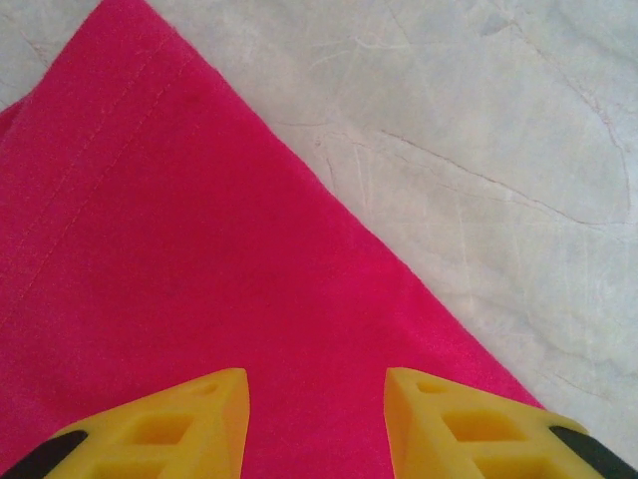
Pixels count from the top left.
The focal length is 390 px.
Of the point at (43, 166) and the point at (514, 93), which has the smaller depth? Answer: the point at (43, 166)
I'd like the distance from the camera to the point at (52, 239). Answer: 0.116 meters
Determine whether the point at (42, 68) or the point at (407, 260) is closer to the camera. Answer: the point at (42, 68)
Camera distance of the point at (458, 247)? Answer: 0.150 meters
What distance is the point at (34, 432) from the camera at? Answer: 0.127 meters
